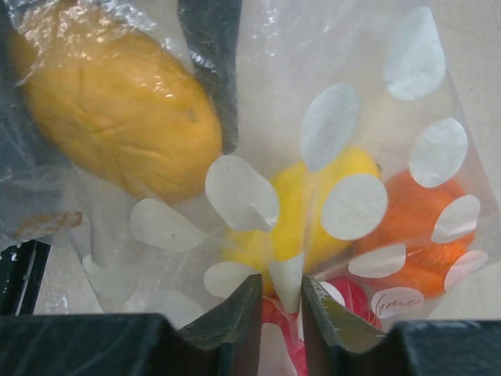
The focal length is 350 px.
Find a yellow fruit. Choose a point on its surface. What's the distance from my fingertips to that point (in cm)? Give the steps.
Where the fingertips would meet: at (281, 280), depth ≈ 14.6 cm
Yellow fruit: at (121, 107), depth ≈ 12.3 cm
Forward = object depth − fingertip depth = 12.3 − 14.6 = -2.3 cm
Right of the fingertips ≈ -5.7 cm
Down from the fingertips ≈ -6.7 cm
Straight-line distance = √(forward² + right² + down²) = √((-2.3)² + (-5.7)² + (-6.7)²) = 9.1 cm
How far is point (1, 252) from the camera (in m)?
0.214
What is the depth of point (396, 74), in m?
0.130
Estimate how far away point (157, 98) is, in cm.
12.5
